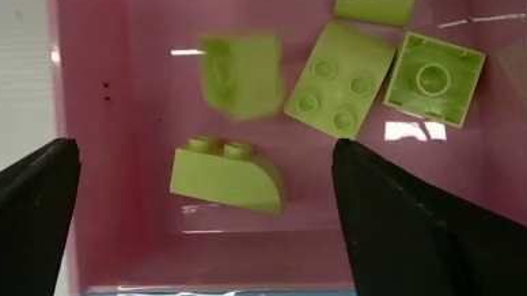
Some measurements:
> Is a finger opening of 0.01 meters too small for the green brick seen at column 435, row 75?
Yes.
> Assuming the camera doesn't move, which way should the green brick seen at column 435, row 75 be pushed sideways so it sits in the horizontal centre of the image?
left
